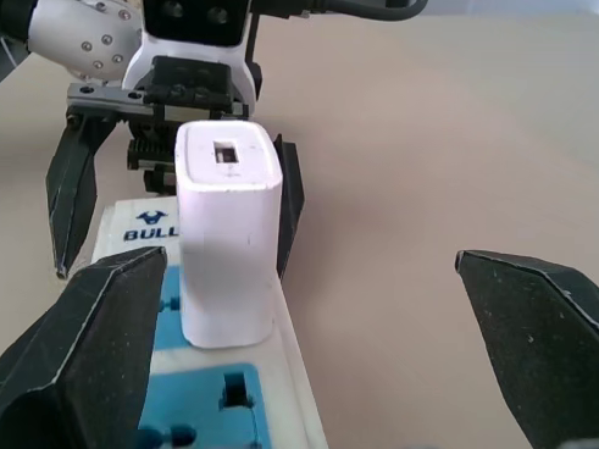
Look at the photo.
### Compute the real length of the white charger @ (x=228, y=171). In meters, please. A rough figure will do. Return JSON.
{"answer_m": 0.07}

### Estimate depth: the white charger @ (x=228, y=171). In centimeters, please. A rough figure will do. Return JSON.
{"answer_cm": 12}

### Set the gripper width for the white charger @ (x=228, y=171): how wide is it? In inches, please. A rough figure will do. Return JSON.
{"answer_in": 1}

